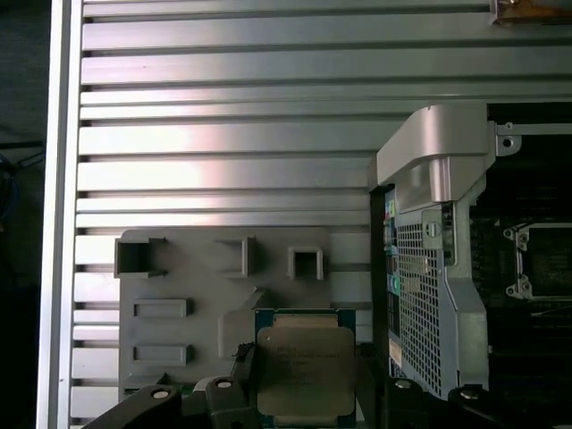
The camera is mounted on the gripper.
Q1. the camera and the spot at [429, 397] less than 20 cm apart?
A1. yes

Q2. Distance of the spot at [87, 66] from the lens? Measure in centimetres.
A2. I'd say 39.4 cm.

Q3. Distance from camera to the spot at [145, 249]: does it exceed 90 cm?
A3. no

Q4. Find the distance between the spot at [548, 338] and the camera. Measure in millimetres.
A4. 332 mm from the camera.

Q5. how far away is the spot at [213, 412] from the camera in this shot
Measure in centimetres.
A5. It's about 9.2 cm away.

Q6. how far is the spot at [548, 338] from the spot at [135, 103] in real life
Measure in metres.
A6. They're about 0.482 m apart.

